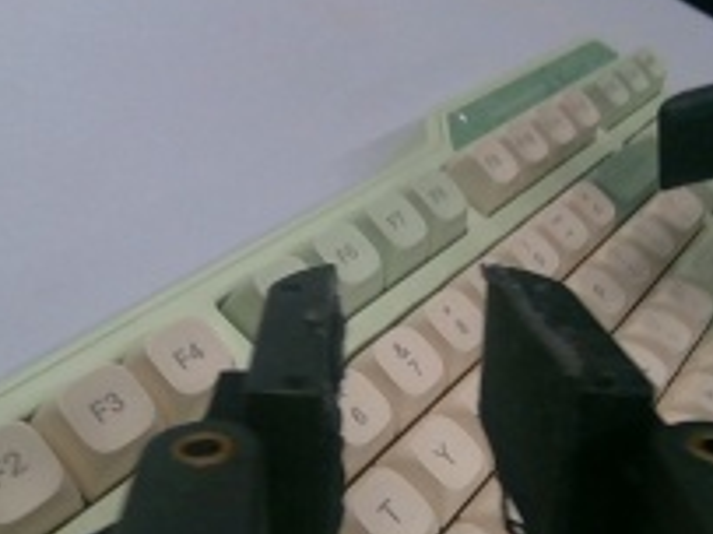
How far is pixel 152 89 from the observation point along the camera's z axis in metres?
0.26

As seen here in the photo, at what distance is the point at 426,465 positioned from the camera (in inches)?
5.71

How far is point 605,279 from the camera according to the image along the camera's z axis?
205mm

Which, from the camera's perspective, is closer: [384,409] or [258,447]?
[258,447]

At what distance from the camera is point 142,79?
0.862 ft

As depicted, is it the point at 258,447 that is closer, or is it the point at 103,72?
the point at 258,447

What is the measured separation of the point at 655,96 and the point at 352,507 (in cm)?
22.8

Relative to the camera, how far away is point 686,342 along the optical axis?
0.20 metres

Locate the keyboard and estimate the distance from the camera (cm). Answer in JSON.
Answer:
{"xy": [117, 409], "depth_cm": 12.6}

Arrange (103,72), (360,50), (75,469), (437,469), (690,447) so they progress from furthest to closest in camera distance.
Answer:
(360,50)
(103,72)
(437,469)
(75,469)
(690,447)

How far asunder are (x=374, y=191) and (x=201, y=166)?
67mm

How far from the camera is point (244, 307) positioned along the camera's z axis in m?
0.15

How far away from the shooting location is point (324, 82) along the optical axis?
29.5 cm

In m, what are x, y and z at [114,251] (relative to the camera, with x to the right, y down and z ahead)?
(-0.065, -0.004, 0.204)

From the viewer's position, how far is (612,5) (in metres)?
0.45

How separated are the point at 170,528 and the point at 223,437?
14 mm

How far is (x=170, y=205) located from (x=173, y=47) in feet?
0.28

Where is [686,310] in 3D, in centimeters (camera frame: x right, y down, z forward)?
(8.9, 1.2, 20.8)
